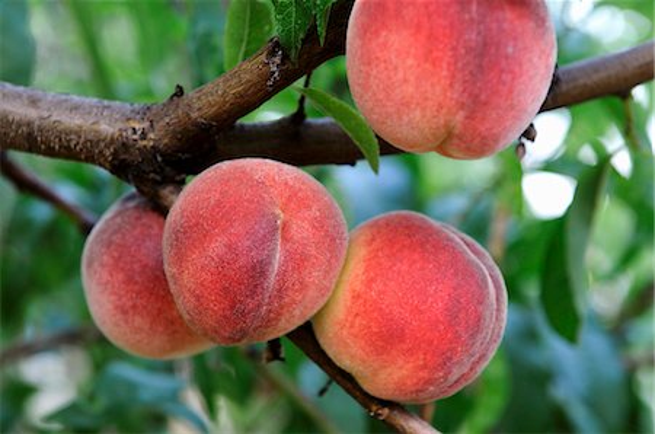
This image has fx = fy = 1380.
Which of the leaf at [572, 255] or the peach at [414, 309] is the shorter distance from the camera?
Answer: peach
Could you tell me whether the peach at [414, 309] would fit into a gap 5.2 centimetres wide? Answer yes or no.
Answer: No.
